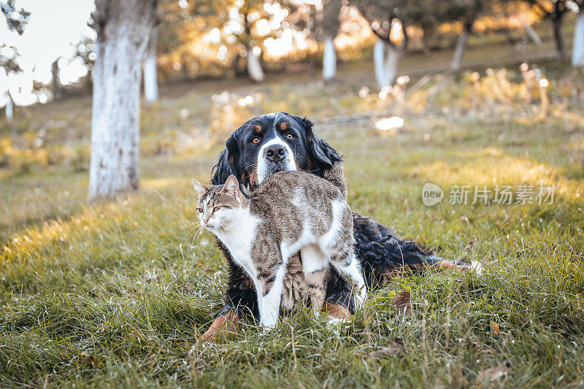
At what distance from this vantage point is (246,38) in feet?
107

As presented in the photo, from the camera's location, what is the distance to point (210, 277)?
10.7ft

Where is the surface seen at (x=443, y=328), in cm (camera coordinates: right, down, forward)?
(87, 77, 214)

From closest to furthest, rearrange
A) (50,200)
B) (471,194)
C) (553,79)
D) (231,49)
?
(471,194), (50,200), (553,79), (231,49)

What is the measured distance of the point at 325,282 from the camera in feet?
8.29

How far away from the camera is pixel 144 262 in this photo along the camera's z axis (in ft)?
12.4

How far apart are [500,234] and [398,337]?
2127 mm

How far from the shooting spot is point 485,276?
2.54 m

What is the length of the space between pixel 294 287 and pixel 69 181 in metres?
9.14

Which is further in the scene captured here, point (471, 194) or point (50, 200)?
point (50, 200)

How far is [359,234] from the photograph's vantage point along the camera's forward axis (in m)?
2.98

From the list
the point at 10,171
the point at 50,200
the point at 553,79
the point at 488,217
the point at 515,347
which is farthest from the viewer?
the point at 553,79

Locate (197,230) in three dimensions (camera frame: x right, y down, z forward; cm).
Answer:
(-109, 41, 427)

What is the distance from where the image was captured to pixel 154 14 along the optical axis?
21.3 ft

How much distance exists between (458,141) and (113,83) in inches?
308

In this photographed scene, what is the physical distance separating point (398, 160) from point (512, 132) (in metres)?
3.80

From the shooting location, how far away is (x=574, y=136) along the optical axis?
736cm

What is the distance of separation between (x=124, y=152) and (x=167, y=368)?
520 cm

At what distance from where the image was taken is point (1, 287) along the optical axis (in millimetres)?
3518

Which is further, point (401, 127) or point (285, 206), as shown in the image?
point (401, 127)

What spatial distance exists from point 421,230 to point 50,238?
13.9ft

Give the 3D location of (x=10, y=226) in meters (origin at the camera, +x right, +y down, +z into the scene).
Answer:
(-4.11, 0.47, 5.42)

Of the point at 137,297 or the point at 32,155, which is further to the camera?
the point at 32,155
